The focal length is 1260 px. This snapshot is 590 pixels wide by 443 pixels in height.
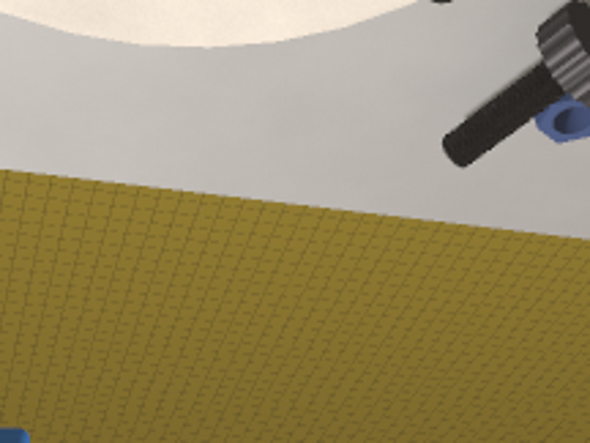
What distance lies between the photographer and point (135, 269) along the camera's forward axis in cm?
205.2

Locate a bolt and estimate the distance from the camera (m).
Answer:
(569, 64), 0.343 m

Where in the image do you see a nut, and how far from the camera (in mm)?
(572, 118), 392 mm

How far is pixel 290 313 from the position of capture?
219.5 centimetres

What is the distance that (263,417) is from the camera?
2.495 metres

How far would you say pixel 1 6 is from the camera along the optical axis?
12.27 inches

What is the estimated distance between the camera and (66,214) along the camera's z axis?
192.2cm

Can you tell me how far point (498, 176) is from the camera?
0.419 metres

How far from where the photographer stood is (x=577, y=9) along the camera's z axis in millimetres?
351

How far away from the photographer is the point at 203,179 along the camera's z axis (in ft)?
1.340
